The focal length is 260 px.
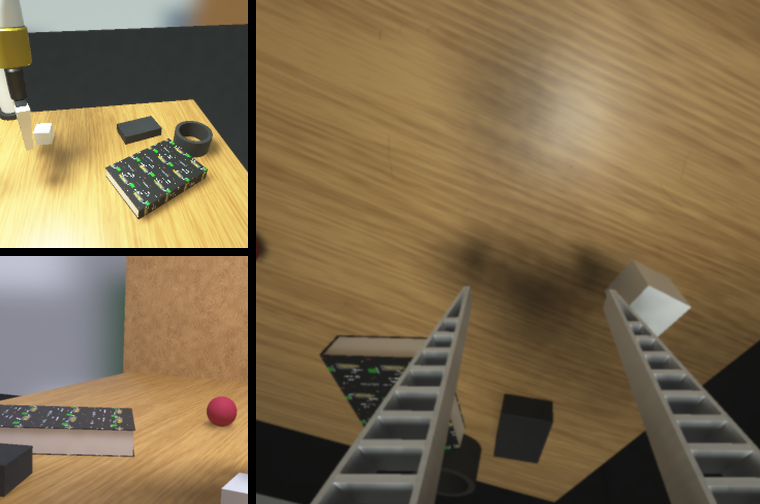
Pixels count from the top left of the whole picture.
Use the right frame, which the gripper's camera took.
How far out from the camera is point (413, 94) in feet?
0.616

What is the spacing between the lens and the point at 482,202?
21.9 centimetres

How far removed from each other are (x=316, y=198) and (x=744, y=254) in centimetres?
37.8

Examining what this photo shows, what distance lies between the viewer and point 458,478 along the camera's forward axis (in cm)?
41.4

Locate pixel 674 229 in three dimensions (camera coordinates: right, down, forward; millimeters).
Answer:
(141, -20, 209)

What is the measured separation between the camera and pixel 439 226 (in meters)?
0.235

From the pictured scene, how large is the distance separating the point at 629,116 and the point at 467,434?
0.464 meters

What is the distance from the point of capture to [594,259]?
23.1 cm

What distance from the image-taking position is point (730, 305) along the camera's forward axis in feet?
0.779

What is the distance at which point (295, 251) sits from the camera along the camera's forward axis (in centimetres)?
26.8

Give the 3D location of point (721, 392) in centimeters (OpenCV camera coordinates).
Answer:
(128.3, 83.5, 146.5)

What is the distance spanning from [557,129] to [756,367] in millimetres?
1910

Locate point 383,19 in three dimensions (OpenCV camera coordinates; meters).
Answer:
(-0.079, -0.149, 0.170)

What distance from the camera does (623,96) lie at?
172 millimetres

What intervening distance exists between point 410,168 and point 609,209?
0.548ft

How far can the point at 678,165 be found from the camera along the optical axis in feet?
0.613

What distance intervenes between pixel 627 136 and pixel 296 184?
0.276 meters
